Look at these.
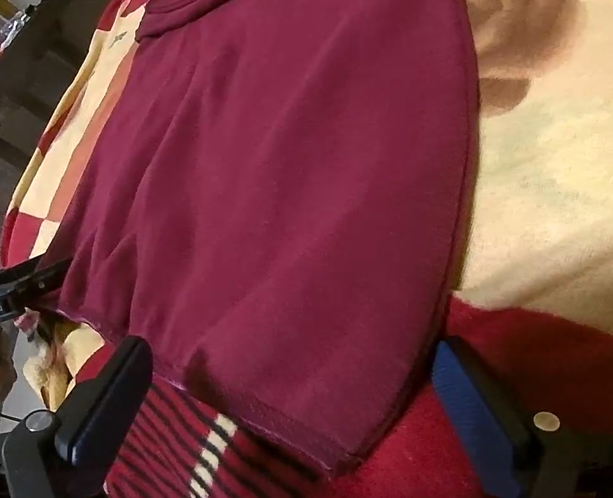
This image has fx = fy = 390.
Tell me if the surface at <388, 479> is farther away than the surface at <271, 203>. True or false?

false

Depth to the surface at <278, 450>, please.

I'd say 126mm.

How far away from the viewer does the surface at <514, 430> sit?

68mm or so.

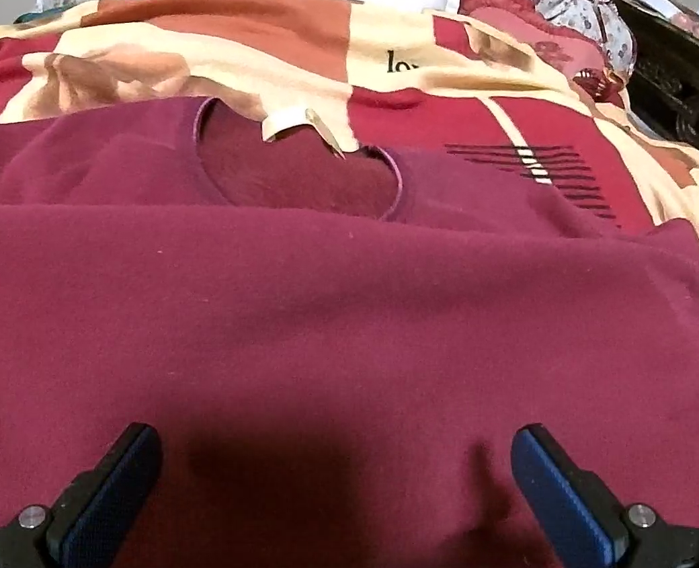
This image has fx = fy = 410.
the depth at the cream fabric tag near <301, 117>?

Its depth is about 186mm.

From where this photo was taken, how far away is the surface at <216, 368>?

I'd say 109mm.

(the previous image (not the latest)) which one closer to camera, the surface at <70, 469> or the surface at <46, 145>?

The surface at <70, 469>, by the look of it.

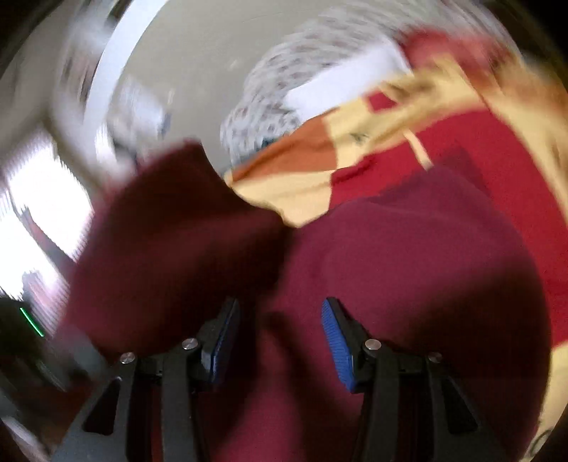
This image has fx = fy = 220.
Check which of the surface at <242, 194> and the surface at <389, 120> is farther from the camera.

The more distant is the surface at <242, 194>.

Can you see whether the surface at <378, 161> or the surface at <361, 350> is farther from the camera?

Probably the surface at <378, 161>.

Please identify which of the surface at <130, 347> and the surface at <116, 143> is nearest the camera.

The surface at <130, 347>, I think.

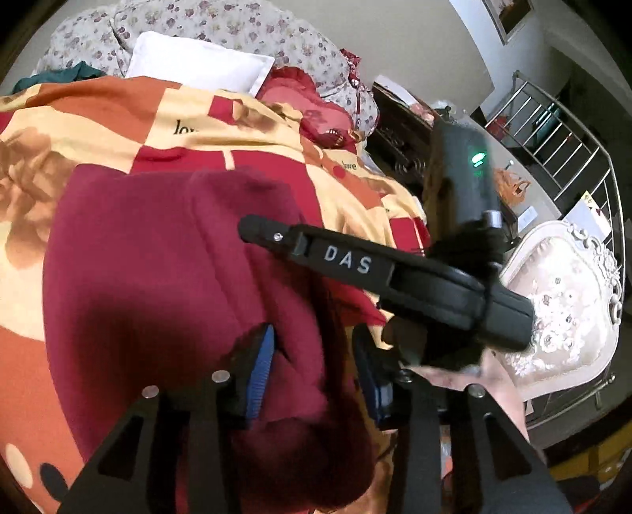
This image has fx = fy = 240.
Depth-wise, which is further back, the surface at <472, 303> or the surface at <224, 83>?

The surface at <224, 83> sits farther back.

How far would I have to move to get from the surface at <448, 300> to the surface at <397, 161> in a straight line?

My estimate is 1137mm.

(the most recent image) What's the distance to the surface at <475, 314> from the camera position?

Estimated at 67mm.

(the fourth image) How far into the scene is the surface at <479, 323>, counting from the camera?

Roughly 67mm.

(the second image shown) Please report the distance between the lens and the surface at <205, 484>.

Depth: 97mm.

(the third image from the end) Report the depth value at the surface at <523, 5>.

About 654mm from the camera.

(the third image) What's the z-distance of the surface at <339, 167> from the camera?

296mm.

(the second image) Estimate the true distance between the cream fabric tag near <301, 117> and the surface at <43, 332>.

Roughly 145mm in a straight line.

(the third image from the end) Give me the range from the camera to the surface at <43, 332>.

The camera is 102mm from the surface at <43, 332>.

